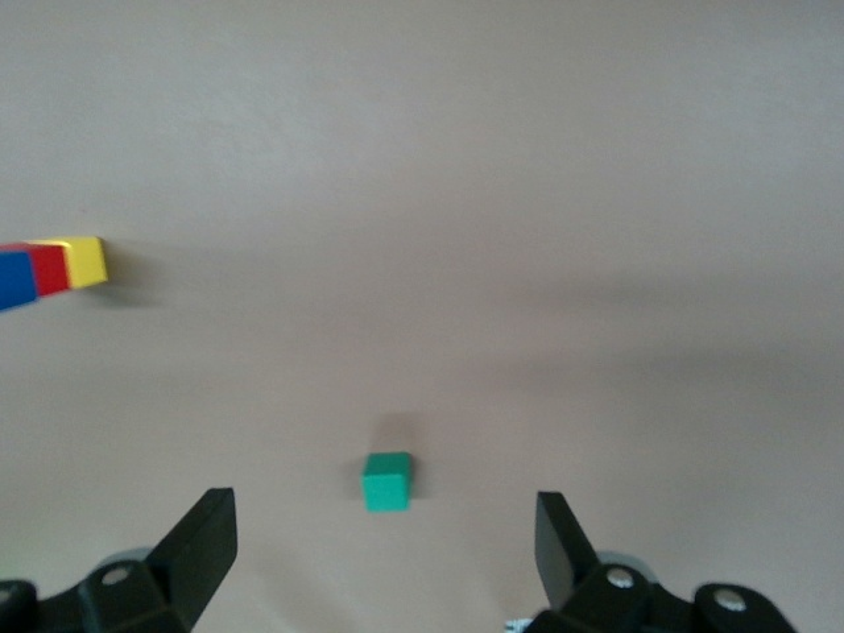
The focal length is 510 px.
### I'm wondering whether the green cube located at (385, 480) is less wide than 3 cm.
No

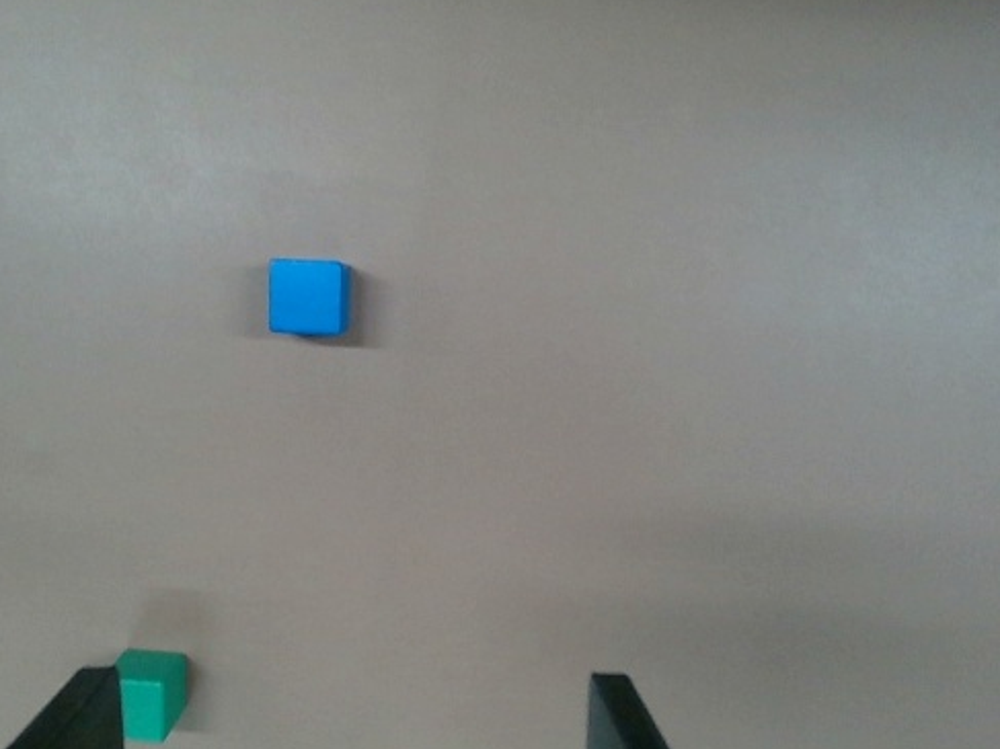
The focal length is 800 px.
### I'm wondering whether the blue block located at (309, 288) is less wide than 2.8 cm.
No

